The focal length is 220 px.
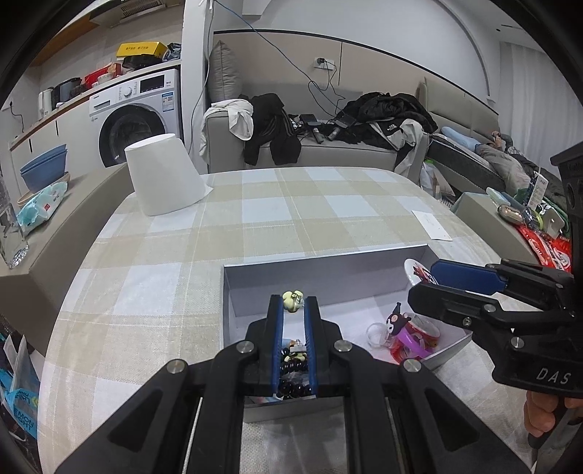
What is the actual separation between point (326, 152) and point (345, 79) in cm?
97.3

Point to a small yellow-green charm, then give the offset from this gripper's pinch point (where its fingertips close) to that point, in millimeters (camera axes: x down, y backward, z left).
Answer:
(292,301), offset (-4, 0, -1)

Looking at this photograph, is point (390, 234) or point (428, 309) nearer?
point (428, 309)

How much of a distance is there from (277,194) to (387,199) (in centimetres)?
21.3

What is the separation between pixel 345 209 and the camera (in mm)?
355

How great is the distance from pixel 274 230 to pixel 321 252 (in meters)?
0.071

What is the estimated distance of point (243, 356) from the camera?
7.2cm

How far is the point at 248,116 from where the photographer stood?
91.7 cm

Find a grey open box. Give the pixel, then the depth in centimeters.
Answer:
(328, 263), 16.8 centimeters

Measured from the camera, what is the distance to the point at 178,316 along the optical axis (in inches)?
7.23

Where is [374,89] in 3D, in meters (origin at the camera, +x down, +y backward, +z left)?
(-1.374, -1.482, -0.714)

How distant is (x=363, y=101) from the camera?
126.4 cm

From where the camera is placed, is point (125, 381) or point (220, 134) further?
point (220, 134)

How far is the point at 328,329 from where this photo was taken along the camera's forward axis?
0.092 meters

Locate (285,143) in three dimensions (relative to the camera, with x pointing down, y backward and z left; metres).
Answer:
(-0.524, -1.035, 0.029)

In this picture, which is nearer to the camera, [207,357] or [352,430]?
[352,430]

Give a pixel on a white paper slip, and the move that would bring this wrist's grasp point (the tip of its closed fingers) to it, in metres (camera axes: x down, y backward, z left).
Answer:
(431,224), offset (-0.079, -0.210, -0.248)

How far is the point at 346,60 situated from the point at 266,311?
1991mm

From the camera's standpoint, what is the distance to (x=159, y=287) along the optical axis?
0.208 meters

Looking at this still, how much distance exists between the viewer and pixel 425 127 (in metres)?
1.118

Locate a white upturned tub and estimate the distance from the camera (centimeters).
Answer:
(166, 173), 29.4 centimeters
